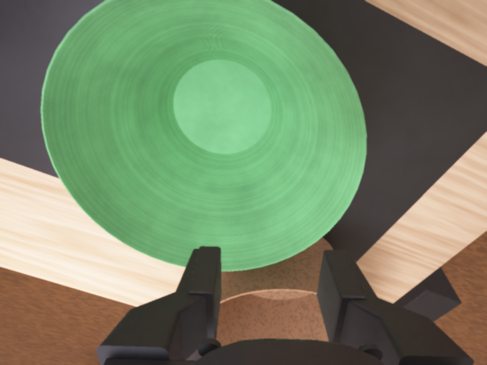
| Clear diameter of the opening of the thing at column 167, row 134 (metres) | 0.218 |
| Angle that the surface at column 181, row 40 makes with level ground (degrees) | 58 |
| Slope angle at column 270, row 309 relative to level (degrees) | 79 |
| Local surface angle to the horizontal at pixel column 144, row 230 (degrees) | 66 |
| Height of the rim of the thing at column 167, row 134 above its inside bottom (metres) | 0.109 |
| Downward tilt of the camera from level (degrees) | 55 |
